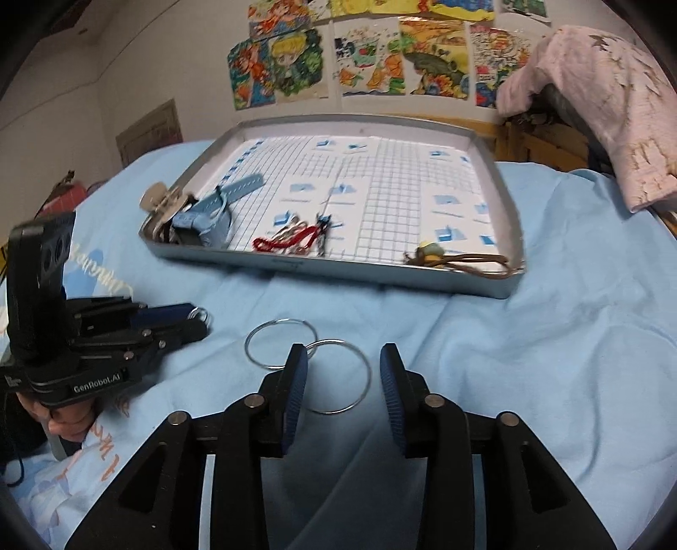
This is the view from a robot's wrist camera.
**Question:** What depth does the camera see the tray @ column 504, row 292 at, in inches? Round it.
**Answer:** roughly 6 inches

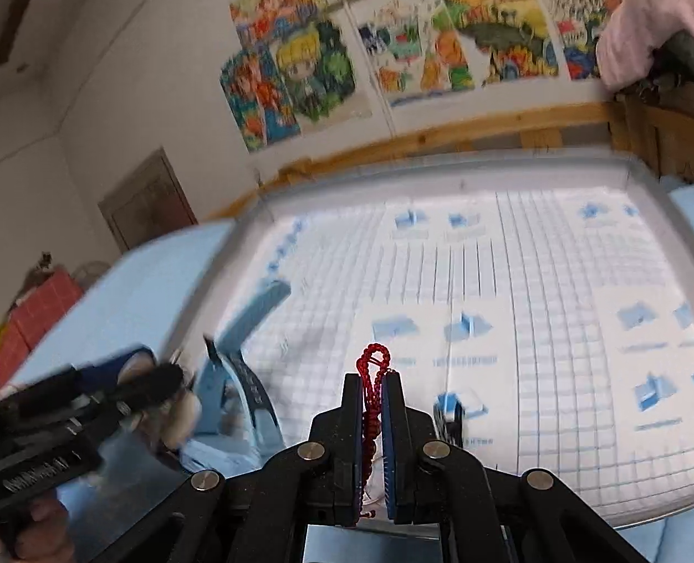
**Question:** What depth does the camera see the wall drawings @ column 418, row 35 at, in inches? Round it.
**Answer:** roughly 30 inches

